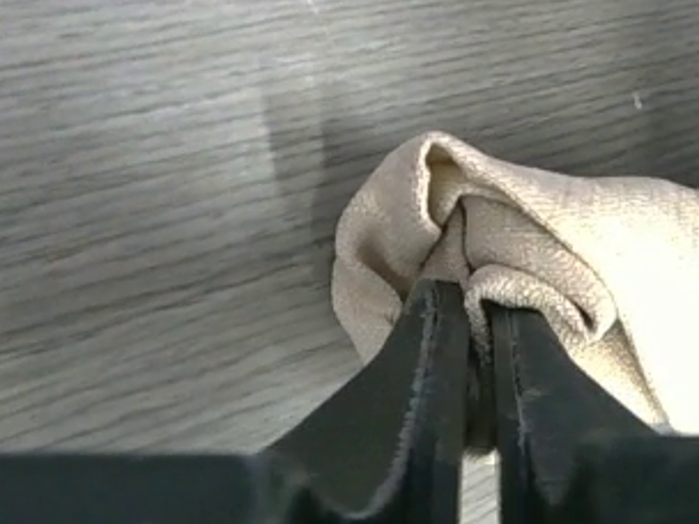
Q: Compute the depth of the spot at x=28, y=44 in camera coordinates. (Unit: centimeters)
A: That's 13.4 cm.
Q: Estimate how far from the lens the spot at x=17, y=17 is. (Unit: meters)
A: About 0.132 m from the camera.
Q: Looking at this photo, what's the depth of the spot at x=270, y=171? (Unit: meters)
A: Its depth is about 0.154 m.
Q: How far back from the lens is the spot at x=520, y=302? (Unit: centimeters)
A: The spot at x=520, y=302 sits about 13.6 cm away.
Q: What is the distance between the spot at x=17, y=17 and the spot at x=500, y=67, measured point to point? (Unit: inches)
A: My estimate is 3.3 in.
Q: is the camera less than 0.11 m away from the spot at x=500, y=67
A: No.
